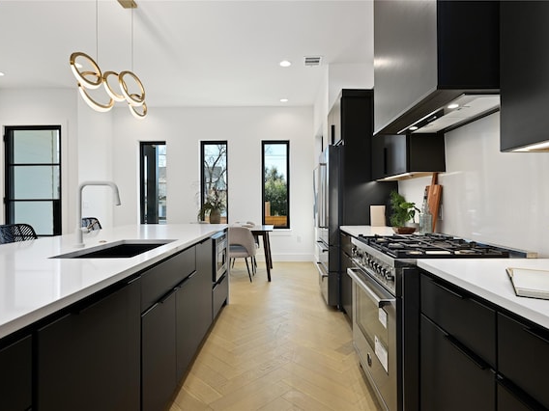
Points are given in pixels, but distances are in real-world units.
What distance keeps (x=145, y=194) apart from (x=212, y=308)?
4.55 meters

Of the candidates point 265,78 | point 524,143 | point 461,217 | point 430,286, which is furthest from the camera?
point 265,78

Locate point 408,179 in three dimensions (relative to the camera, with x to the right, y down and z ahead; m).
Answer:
(1.24, -0.24, 3.22)

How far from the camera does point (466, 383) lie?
1.09m

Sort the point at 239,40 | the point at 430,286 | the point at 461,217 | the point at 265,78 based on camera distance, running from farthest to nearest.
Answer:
the point at 265,78
the point at 239,40
the point at 461,217
the point at 430,286

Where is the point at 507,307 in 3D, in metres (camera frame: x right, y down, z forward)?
(0.59, 0.26, 0.87)

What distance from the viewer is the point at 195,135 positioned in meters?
6.61

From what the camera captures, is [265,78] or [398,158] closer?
[398,158]

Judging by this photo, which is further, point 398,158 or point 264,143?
point 264,143

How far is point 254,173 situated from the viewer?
6535 mm

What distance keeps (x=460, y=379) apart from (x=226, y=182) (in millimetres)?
5788

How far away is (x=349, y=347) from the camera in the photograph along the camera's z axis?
2.63 metres

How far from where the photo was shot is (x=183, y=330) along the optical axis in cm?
204

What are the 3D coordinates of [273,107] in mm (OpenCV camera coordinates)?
(-25, -1834, 6517)

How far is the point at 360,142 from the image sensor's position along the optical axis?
3.43m

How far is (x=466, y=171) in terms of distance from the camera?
86.3 inches

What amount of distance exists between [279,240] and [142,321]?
16.8 feet

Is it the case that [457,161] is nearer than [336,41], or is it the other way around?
[457,161]

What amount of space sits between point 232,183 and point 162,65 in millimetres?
2495

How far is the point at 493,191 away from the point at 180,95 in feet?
17.1

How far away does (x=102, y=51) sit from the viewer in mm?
4259

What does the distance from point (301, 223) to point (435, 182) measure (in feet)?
13.0

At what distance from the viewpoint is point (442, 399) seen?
1.27 metres
